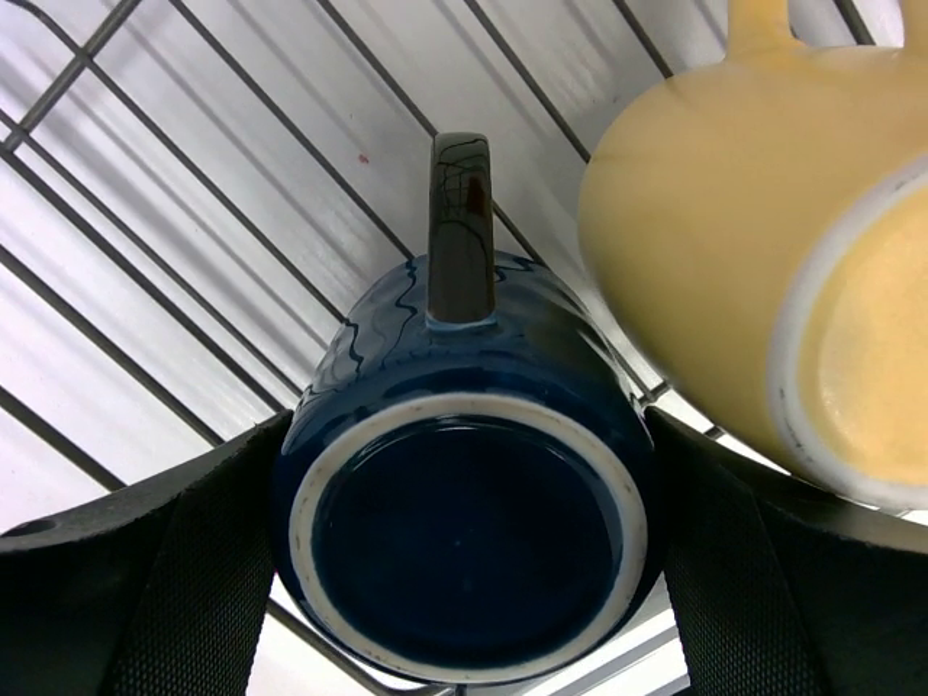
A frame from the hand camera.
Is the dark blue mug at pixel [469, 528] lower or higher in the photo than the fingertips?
Lower.

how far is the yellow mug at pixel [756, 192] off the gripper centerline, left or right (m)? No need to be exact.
0.04m to the right.

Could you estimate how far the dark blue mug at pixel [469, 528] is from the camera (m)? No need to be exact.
0.10m.

